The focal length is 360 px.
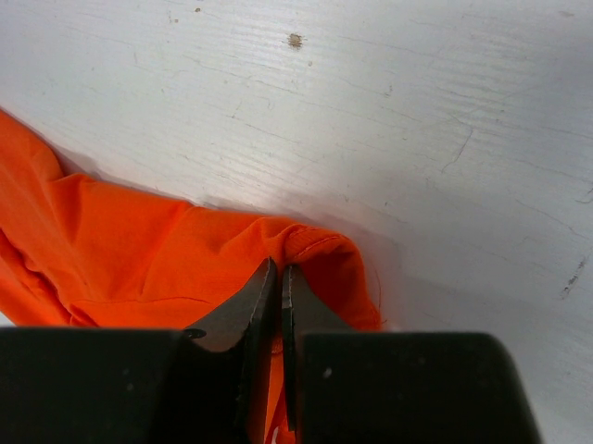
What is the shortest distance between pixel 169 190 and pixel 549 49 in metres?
0.181

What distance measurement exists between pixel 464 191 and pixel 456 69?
40 mm

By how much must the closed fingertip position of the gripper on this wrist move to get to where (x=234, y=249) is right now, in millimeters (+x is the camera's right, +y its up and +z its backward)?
(-22, 7, -14)

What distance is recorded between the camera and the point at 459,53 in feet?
0.371

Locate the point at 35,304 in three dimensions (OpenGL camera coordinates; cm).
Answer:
(-23.4, -6.9, -32.2)

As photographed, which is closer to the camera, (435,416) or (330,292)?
(435,416)

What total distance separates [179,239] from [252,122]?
0.070 metres

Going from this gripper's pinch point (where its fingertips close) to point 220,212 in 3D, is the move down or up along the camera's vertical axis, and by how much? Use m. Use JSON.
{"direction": "up", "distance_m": 0.024}

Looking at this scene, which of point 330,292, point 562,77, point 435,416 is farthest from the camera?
point 330,292

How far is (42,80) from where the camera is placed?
0.252 m

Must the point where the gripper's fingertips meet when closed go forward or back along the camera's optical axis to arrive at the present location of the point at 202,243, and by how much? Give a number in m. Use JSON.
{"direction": "forward", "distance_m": 0.026}

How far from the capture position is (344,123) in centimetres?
14.0

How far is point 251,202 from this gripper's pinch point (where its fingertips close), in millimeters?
42

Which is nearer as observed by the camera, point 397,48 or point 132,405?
point 132,405

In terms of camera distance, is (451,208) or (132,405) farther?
(451,208)

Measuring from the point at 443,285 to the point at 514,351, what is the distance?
0.033 m

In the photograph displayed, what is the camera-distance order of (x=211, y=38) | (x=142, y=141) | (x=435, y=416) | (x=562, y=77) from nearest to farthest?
(x=435, y=416), (x=562, y=77), (x=211, y=38), (x=142, y=141)

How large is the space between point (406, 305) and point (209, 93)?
5.15 inches

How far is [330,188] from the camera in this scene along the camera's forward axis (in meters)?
0.150

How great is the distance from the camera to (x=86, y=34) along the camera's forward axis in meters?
0.212

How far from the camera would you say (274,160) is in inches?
6.38

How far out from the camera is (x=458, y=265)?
13.0 cm

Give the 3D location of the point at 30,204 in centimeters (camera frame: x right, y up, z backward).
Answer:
(-20.8, 1.8, -28.0)

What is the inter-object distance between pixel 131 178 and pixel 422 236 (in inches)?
6.99

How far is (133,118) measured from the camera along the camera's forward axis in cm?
20.8

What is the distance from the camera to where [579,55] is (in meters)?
0.098

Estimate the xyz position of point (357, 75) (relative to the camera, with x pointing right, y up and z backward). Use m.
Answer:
(0.022, 0.056, -0.132)
